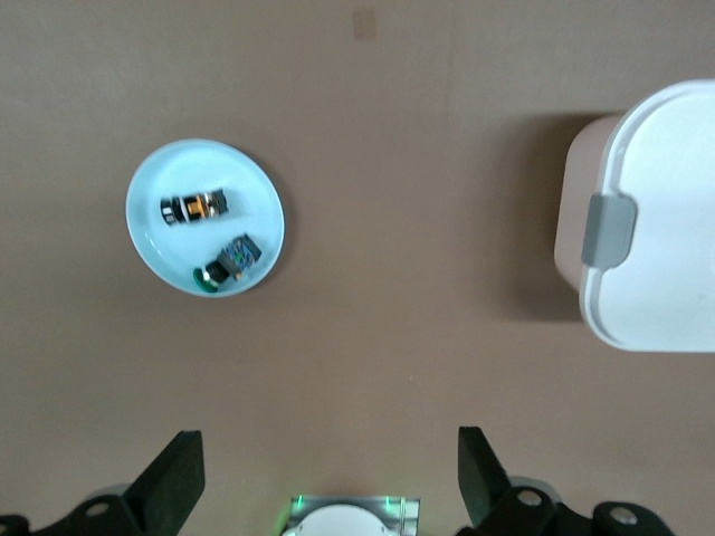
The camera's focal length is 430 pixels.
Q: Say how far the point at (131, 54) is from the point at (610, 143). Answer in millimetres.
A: The distance is about 489 millimetres.
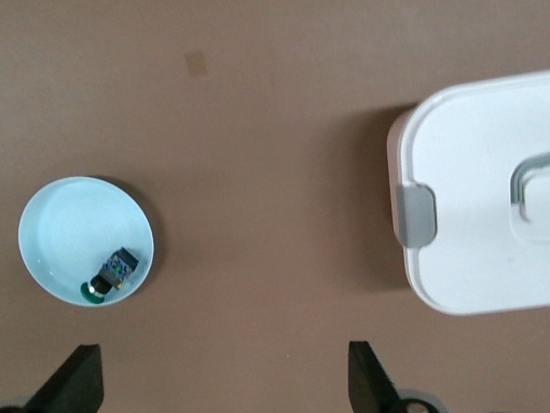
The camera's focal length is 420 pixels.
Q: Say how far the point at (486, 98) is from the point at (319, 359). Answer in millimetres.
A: The distance is about 428 millimetres.
